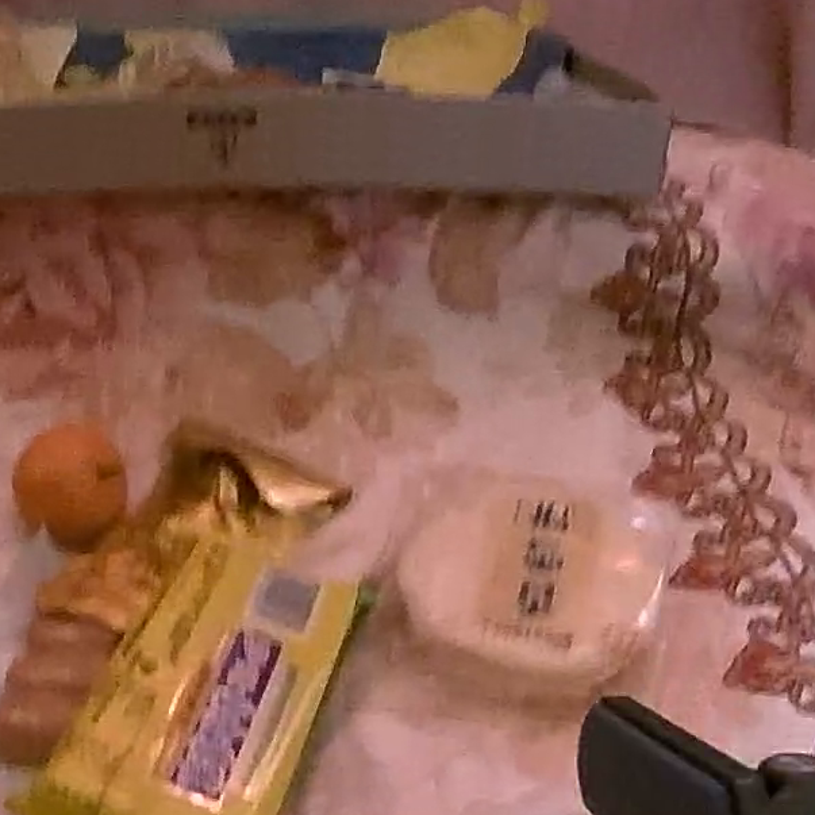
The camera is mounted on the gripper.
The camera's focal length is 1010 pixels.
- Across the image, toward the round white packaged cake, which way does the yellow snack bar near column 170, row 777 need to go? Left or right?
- right
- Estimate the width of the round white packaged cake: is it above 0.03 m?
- yes
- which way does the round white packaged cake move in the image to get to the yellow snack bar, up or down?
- down
